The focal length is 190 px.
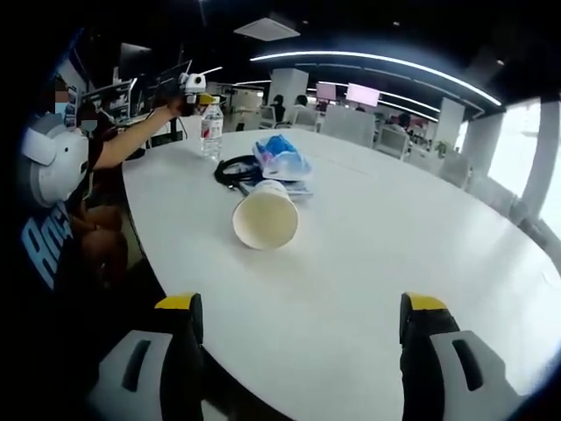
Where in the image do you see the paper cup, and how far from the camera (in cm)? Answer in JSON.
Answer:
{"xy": [266, 220], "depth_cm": 20.3}

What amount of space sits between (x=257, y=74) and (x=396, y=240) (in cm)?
586.9

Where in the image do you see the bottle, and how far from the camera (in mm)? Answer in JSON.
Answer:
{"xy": [211, 130], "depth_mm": 428}

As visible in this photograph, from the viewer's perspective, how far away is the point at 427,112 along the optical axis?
12.206ft

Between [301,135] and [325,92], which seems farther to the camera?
[325,92]

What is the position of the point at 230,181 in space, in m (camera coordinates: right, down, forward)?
(-0.131, -0.068, 0.348)

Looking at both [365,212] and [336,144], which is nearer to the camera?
[365,212]

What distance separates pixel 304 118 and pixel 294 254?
10.176 ft

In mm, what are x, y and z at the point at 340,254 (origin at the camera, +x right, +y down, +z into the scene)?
(57, 52, 237)

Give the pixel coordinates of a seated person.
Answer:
(121, 151)

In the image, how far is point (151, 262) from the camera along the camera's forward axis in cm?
17.0

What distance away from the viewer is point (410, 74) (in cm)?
293.4

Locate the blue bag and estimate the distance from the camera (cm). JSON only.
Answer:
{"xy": [280, 158], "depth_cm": 31.6}

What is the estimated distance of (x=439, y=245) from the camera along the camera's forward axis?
0.28 metres

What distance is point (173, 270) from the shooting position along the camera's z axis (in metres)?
0.17

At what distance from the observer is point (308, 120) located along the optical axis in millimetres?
2831

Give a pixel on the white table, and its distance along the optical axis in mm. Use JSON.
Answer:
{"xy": [394, 262], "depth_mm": 235}

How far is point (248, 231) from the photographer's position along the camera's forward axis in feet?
0.68

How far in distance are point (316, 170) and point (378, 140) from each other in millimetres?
2328

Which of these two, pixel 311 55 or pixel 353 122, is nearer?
pixel 353 122

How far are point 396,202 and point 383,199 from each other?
40mm

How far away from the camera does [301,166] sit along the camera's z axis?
336 millimetres
